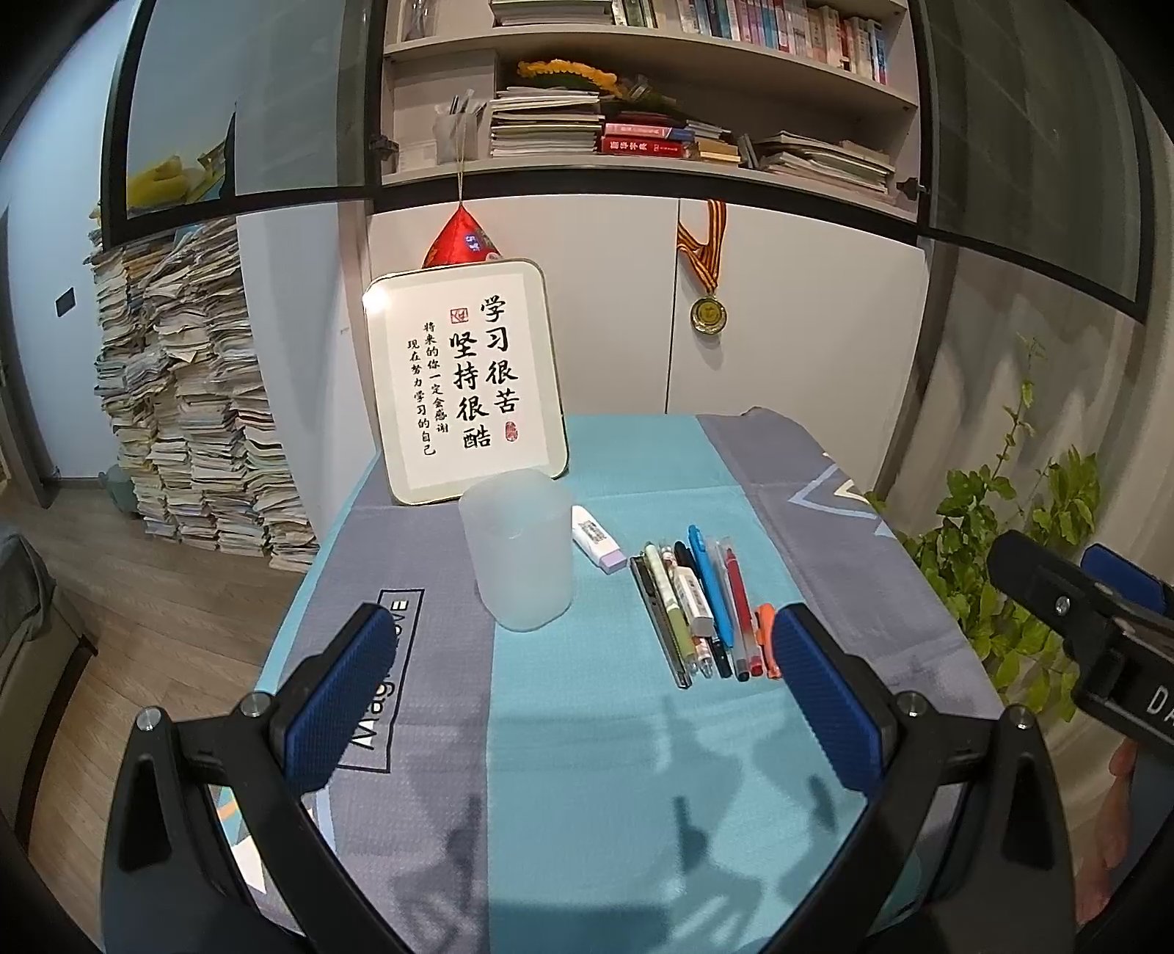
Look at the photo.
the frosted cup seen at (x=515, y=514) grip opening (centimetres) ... 6.7
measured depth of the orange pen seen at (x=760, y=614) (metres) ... 0.321
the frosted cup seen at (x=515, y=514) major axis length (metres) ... 0.113
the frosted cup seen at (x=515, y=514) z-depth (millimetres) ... 319
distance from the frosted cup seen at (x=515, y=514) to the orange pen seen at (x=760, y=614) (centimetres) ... 20.2
